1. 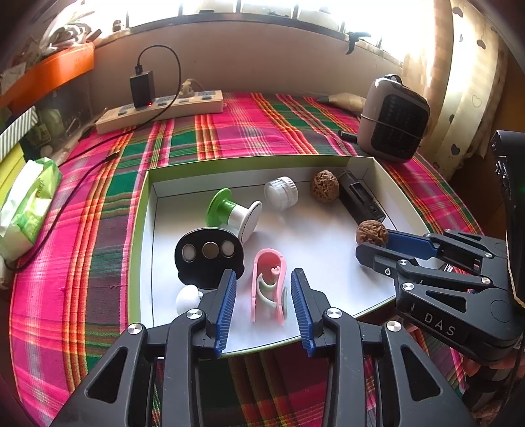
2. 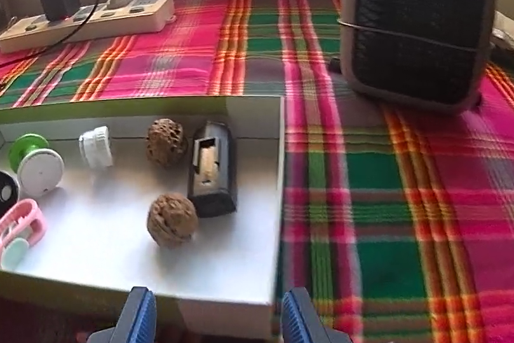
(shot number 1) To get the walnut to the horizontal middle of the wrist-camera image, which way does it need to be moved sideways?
Left.

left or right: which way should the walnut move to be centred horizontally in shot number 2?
Right.

